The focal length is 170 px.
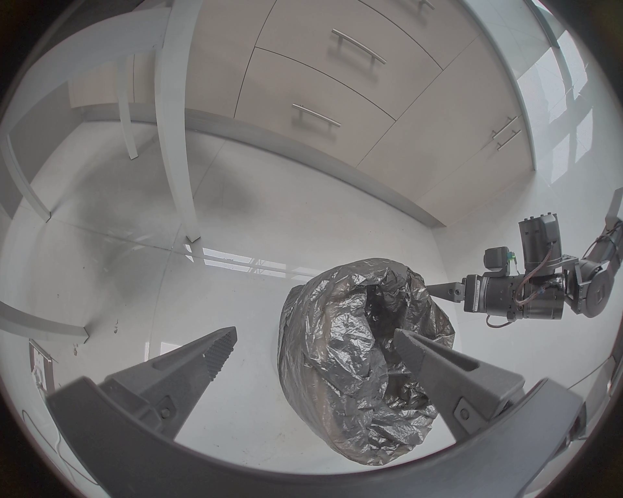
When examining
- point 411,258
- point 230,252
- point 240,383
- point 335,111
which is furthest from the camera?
point 411,258

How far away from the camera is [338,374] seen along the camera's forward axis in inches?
4.00

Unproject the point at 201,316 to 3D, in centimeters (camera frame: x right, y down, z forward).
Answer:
(-21.6, 13.2, 28.0)

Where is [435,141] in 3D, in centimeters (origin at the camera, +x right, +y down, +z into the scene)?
(44.4, -38.6, 45.0)

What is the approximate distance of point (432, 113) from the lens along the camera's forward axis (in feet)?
1.209

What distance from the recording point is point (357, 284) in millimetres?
141

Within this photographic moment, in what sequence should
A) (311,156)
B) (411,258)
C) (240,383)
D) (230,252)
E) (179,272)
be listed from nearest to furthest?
(240,383), (179,272), (230,252), (311,156), (411,258)

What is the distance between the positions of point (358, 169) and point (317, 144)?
19.1 cm

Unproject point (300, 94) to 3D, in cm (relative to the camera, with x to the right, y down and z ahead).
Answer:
(-3.1, -43.4, 36.5)

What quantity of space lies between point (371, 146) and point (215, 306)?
0.656m

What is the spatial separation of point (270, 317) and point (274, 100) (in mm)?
575

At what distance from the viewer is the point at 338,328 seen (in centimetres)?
11.9

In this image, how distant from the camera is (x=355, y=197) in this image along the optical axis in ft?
2.334

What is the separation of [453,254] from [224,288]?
3.871ft

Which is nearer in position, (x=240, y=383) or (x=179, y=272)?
(x=240, y=383)

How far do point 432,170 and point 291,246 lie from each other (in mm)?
650

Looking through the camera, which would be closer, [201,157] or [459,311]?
[201,157]

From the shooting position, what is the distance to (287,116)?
42.5 cm

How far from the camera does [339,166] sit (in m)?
0.646

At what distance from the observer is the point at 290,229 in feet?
1.547

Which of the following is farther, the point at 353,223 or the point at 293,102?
the point at 353,223

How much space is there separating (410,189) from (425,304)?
650 millimetres

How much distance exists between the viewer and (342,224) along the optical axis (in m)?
0.588
